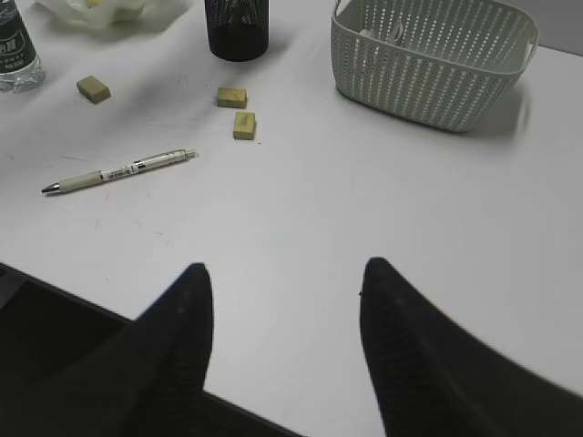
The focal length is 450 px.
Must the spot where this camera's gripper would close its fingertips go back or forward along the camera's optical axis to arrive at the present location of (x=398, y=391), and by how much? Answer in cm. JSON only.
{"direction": "back", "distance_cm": 2.9}

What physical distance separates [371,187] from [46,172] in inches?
12.49

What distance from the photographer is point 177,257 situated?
0.385 m

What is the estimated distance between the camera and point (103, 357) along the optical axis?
7.5cm

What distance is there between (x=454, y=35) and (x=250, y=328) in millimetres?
429

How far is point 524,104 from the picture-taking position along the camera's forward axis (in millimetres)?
534

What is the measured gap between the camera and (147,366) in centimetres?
7.3

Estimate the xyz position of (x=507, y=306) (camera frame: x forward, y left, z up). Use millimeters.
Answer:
(368, -175, -86)

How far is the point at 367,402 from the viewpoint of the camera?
0.318 meters

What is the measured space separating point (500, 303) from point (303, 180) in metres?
0.205

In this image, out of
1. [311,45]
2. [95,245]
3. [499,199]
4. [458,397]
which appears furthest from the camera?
[311,45]

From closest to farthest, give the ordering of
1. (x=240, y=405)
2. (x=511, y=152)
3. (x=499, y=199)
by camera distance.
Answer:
(x=240, y=405) < (x=499, y=199) < (x=511, y=152)

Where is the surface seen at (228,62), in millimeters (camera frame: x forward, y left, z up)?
(560, 81, 174)

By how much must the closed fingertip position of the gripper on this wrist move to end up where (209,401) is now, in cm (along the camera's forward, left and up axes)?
(19.8, 5.9, -11.6)

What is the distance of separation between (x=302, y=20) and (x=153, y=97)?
249 millimetres

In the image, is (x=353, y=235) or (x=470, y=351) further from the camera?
(x=353, y=235)

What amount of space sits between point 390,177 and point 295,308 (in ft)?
0.569

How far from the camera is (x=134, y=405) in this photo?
6.2cm

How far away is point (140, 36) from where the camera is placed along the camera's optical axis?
58.3 cm

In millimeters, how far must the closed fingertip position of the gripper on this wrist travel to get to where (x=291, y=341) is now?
236

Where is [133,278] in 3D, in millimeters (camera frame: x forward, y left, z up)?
(371, 132, -63)

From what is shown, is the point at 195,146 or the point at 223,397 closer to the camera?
the point at 223,397

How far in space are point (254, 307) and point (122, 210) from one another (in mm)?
157

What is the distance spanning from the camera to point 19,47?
18.82 inches

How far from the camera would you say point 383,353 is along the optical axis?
0.101m

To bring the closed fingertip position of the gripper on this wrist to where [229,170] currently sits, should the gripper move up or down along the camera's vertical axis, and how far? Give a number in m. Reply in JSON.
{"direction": "up", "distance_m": 0.057}

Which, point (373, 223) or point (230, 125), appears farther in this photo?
point (230, 125)
